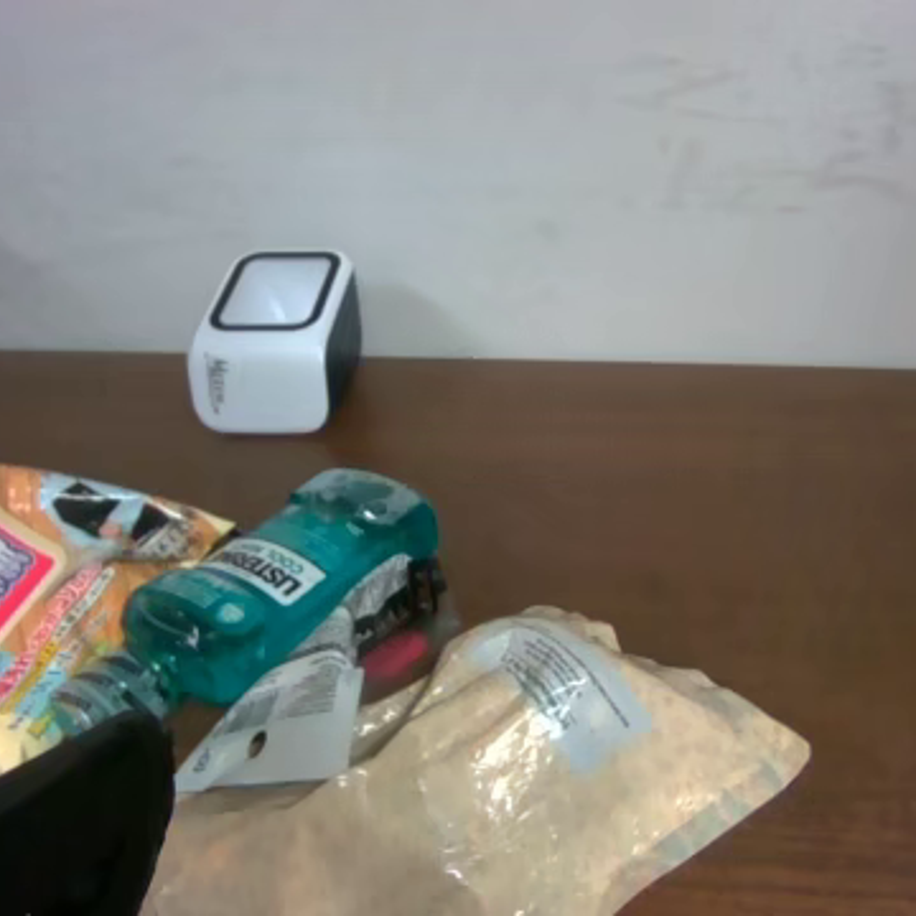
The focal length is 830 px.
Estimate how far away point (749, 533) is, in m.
0.431
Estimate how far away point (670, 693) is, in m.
0.283
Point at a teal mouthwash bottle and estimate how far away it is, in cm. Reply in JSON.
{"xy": [222, 614], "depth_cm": 32.3}
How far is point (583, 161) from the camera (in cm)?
55.8
